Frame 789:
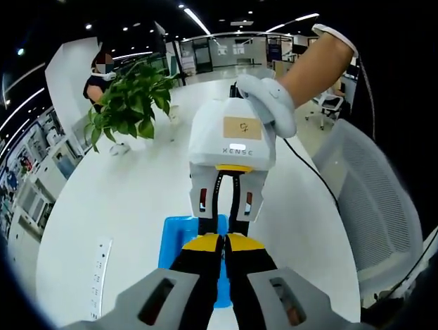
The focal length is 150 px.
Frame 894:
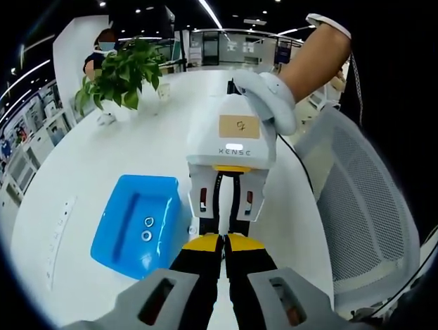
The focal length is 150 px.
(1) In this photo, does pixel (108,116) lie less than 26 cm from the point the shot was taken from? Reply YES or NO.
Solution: NO
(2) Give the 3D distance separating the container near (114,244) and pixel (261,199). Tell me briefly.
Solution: The vector from the container near (114,244) to pixel (261,199) has a length of 25.1 cm.
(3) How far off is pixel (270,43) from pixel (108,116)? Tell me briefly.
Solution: The distance separating pixel (108,116) and pixel (270,43) is roughly 606.9 cm.
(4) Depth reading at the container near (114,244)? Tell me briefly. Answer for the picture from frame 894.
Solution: Along the camera's viewing axis, the container near (114,244) is 18.3 cm out.
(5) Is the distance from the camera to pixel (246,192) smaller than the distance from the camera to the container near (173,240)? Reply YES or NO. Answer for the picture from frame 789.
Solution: YES
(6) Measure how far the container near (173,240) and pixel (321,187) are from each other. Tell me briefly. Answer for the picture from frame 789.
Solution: Going straight from the container near (173,240) to pixel (321,187) covers 37.7 cm.
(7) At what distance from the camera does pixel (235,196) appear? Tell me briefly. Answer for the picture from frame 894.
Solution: Along the camera's viewing axis, pixel (235,196) is 16.2 cm out.
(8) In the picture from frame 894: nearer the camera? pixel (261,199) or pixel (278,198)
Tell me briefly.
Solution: Measured from the camera, the closer of pixel (261,199) and pixel (278,198) is pixel (261,199).
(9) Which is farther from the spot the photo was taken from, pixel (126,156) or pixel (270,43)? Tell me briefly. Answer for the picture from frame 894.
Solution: Of the two, pixel (126,156) and pixel (270,43), the farther is pixel (270,43).
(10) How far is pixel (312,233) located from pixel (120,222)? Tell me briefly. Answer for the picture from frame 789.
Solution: Straight-line distance, pixel (312,233) to pixel (120,222): 47.7 cm.
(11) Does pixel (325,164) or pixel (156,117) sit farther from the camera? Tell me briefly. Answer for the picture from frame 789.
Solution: Between pixel (325,164) and pixel (156,117), the object deeper in the scene is pixel (156,117).
